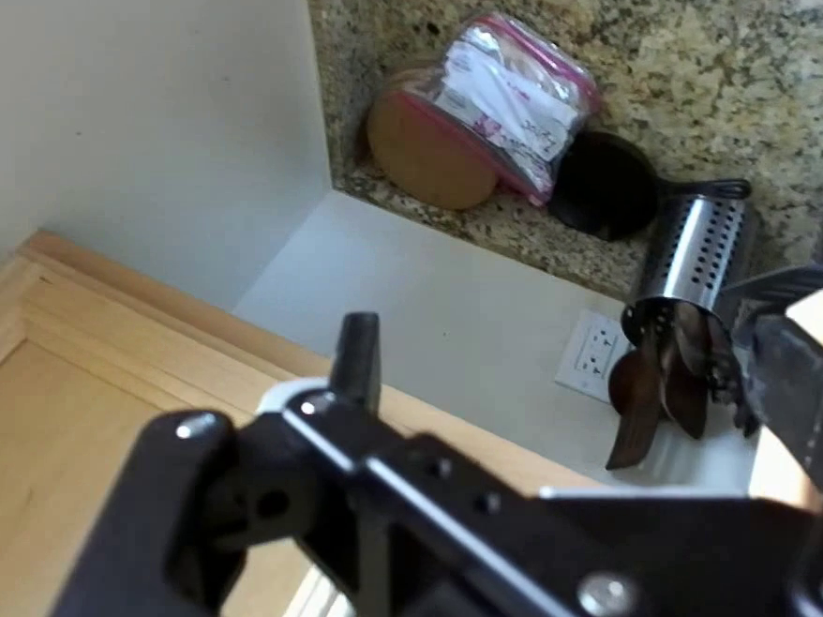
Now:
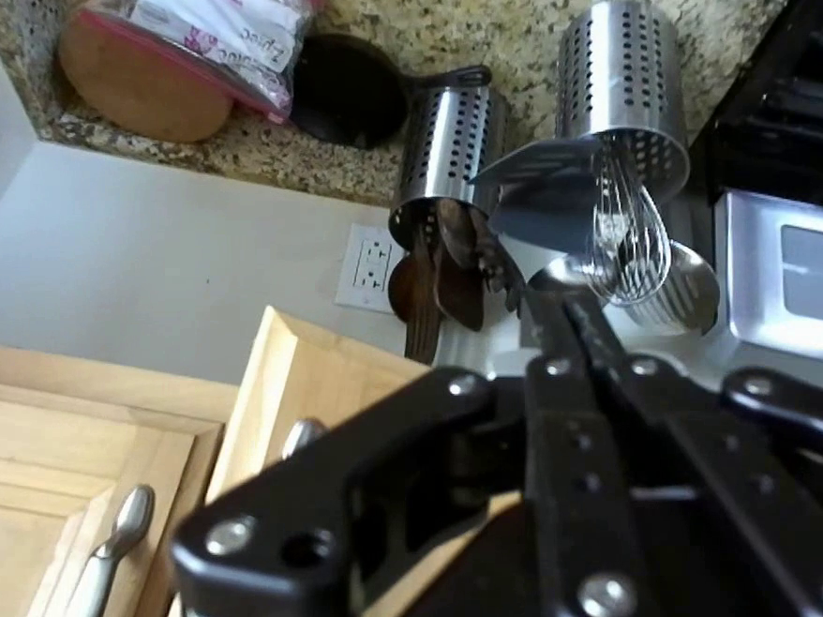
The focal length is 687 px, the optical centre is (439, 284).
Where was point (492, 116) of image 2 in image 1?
[744, 230]
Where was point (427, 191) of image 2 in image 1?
[666, 292]
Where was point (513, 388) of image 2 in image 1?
on the gripper
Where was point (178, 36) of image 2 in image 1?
[470, 120]
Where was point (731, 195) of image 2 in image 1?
out of view
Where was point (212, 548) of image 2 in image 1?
on the gripper
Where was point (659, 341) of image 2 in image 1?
out of view
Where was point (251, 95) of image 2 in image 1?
[519, 177]
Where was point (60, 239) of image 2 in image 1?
[331, 273]
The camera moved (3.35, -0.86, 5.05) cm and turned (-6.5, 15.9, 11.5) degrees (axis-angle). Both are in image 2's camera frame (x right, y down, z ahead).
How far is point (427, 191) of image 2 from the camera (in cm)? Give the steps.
Match in image 1: (666, 292)
Lens distortion: small
With the camera's turn undone = (666, 292) rotated by (6.5, -15.9, -11.5) degrees = (459, 190)
Parallax in x = 459 − 427 = 32 px
Pixels from centre = 459 − 439 = 20 px
Depth = (focal length × move right − pixels from centre × move ahead) / parallax = (687 × 3.35 − 20 × 5.05) / 32 = (2301.45 − 101) / 32 = 2200.45 / 32 = 68.8 cm
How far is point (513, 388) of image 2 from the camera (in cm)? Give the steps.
Match in image 1: it moves with the camera, so can't triangulate
Depth ≈ 12.6 cm
